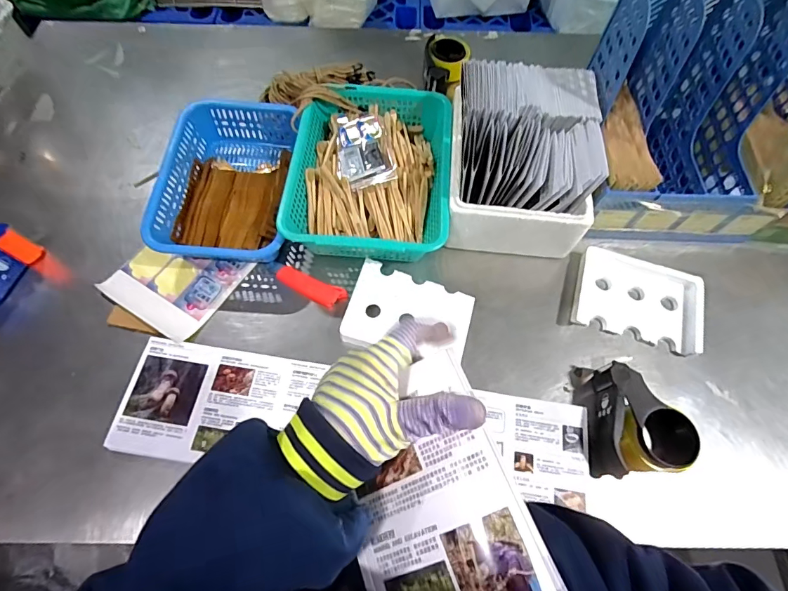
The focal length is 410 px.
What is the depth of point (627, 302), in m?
0.682
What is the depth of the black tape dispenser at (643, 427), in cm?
59.9
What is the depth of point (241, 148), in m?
0.694
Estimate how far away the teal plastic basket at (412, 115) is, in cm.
73.4
